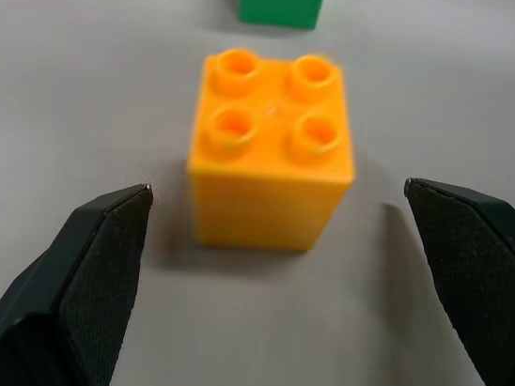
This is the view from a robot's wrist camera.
Q1. Actual length of the yellow-orange cube, please.
A. 5 cm
B. 7 cm
C. 12 cm
A1. A.

Q2. What would you say the width of the yellow-orange cube is?
A. 14 cm
B. 3 cm
C. 2 cm
D. 7 cm
A2. B.

Q3. If I'm looking through this camera, how far away is the yellow-orange cube?
A. 2 cm
B. 4 cm
C. 7 cm
A3. C.

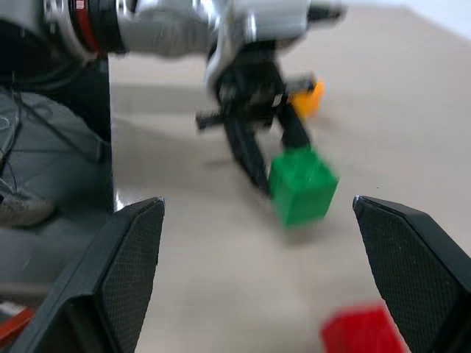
Q4. What would you say the width of the green cube is?
A. 8 cm
B. 5 cm
A4. B.

Q5. If I'm looking through this camera, how far away is the green cube?
A. 35 cm
B. 19 cm
C. 113 cm
D. 63 cm
A5. B.

